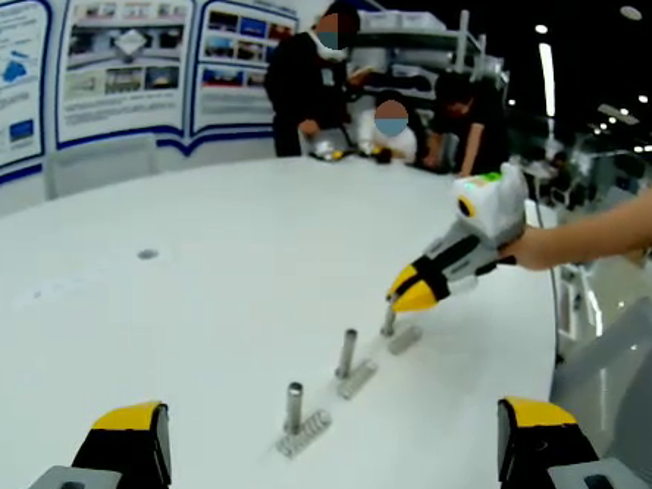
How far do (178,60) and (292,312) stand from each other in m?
2.173

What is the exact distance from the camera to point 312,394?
0.271 m

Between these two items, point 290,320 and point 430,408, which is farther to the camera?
point 290,320

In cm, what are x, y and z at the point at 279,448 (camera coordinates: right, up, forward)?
(-3.8, -16.5, 21.2)

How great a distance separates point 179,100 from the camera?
1895 mm

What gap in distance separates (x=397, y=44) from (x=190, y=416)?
3186 millimetres

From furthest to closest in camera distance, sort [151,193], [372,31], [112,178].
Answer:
[372,31] → [112,178] → [151,193]

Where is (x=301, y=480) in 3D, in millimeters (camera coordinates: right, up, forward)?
(-19, -180, 188)

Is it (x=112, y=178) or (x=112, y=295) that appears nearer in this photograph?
(x=112, y=295)

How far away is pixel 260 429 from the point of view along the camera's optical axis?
228 mm

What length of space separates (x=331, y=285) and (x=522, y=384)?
11.66 inches

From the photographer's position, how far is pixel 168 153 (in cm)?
200.9

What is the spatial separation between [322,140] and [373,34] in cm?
161.5

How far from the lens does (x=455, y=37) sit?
1811mm

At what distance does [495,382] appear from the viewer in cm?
29.4

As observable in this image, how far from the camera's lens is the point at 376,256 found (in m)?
0.554

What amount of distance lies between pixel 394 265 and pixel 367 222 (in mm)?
199

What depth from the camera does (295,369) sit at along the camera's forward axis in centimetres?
29.8

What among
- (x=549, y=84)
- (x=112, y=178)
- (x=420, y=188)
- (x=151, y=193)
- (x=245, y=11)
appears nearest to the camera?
(x=151, y=193)

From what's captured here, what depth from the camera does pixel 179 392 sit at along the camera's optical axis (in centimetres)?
24.6

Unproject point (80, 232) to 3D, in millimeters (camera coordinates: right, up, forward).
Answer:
(-520, 32, 509)

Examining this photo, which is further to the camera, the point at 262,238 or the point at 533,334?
the point at 262,238

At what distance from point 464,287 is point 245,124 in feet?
8.221
